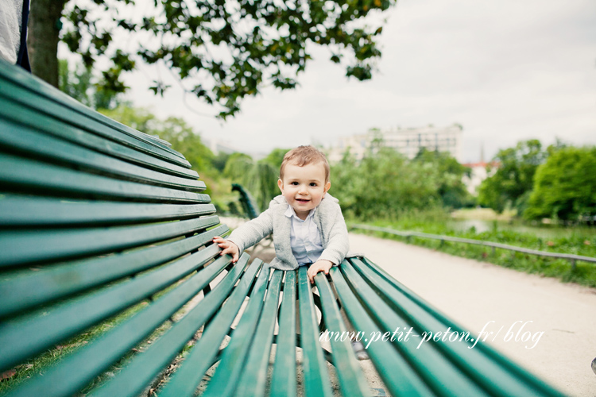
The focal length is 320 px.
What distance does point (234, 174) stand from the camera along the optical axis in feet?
22.9

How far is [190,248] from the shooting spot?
121cm

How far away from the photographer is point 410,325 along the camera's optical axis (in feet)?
3.11

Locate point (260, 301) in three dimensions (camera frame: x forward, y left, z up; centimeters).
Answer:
(116, 14, -37)

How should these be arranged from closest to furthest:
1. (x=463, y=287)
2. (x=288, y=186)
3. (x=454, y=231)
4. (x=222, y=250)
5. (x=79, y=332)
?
(x=79, y=332)
(x=222, y=250)
(x=288, y=186)
(x=463, y=287)
(x=454, y=231)

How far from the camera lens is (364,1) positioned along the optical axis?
3.83 m

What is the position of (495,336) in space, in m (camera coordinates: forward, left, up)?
(2.41, -1.49, -1.04)

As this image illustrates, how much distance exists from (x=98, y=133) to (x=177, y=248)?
0.44 metres

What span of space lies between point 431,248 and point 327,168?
504cm

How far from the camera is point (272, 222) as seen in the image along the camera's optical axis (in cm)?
198

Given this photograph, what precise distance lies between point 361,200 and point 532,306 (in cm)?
1241

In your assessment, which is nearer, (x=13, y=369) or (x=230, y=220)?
(x=13, y=369)

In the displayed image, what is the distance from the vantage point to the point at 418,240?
6.80m

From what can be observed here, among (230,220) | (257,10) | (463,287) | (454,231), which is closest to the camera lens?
(463,287)

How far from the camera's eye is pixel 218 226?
5.85 feet

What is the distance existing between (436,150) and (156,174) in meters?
64.3

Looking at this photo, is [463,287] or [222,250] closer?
[222,250]

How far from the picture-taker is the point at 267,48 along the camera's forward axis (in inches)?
189

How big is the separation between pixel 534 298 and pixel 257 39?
4.91m

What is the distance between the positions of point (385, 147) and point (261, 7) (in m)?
13.1

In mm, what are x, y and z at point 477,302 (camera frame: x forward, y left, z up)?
(3145, -1771, -1021)

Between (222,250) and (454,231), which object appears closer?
(222,250)

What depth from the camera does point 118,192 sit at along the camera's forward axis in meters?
0.80
